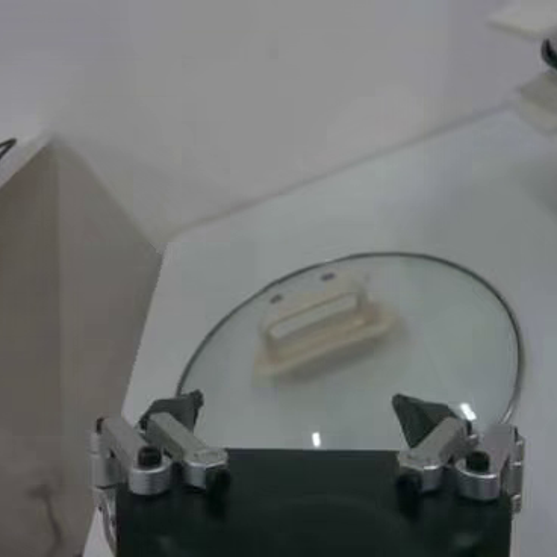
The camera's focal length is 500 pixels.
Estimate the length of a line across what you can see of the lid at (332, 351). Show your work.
Physical span ≈ 27.9 cm
Edge pixels: (197, 351), (521, 351)
Apparent span = 521 - 197 = 324 px
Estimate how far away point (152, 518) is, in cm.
13.9
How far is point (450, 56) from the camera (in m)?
0.622
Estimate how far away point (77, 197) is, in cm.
69.9
